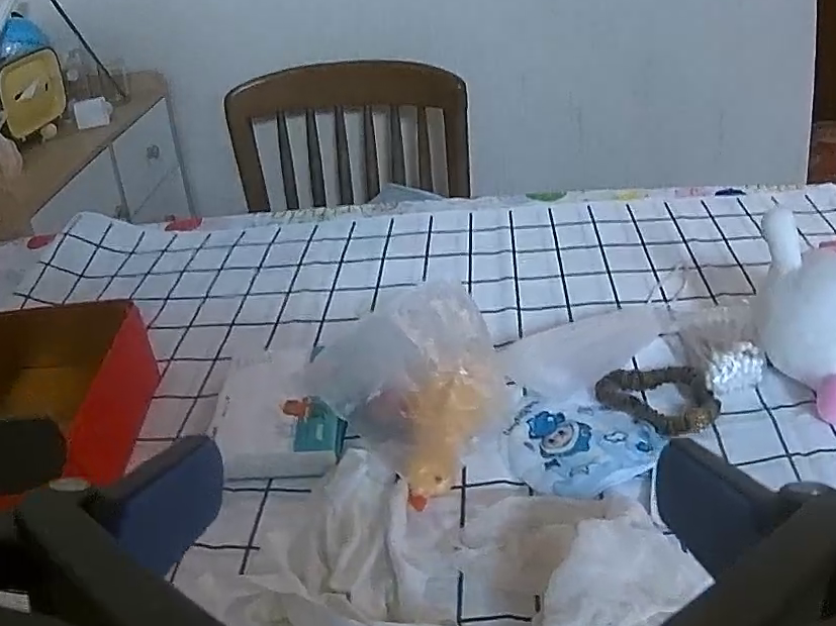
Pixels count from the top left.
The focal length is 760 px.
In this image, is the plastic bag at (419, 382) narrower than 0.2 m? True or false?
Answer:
true
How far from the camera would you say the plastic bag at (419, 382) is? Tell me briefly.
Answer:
Around 0.444 m.
